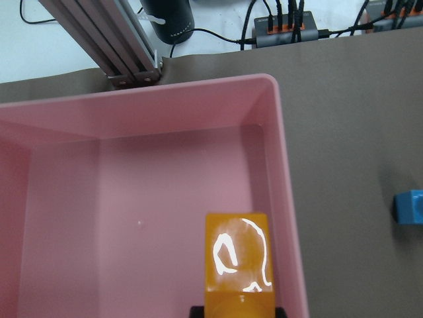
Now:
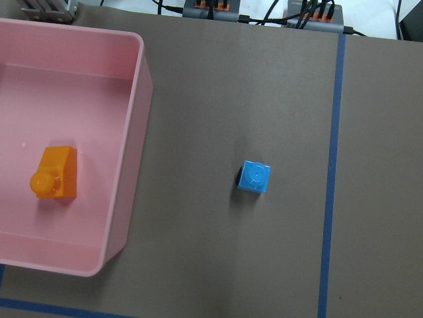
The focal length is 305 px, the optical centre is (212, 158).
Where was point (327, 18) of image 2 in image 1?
[416, 11]
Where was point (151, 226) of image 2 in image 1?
[308, 288]
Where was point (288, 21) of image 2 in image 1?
[374, 24]
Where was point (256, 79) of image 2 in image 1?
[378, 93]
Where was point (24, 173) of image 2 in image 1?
[147, 254]
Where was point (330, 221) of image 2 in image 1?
out of view
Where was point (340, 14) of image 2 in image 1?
out of view
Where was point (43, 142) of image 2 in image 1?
[160, 214]
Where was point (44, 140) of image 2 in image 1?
[160, 211]
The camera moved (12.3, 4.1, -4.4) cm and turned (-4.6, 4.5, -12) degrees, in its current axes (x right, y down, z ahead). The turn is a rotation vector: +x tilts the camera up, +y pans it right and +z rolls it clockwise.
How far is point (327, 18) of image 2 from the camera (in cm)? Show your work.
Match in image 1: (416, 11)
Lens distortion: small
Corrected for the turn = (416, 11) rotated by (4.6, -4.5, 12) degrees = (417, 32)
Parallax in x = 417 - 327 = 90 px
Pixels from centre = 417 - 212 = 205 px
Depth = (focal length * move right - pixels from centre * move ahead) / parallax = (305 * 12.3 - 205 * (-4.4)) / 90 = (3751.5 - (-902)) / 90 = 4653.5 / 90 = 51.7 cm
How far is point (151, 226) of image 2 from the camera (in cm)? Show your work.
Match in image 1: (308, 288)
Lens distortion: small
Corrected for the turn = (308, 288) rotated by (4.6, -4.5, 12) degrees = (255, 272)
Parallax in x = 255 - 151 = 104 px
Pixels from centre = 255 - 212 = 43 px
Depth = (focal length * move right - pixels from centre * move ahead) / parallax = (305 * 12.3 - 43 * (-4.4)) / 104 = (3751.5 - (-189.2)) / 104 = 3940.7 / 104 = 37.9 cm
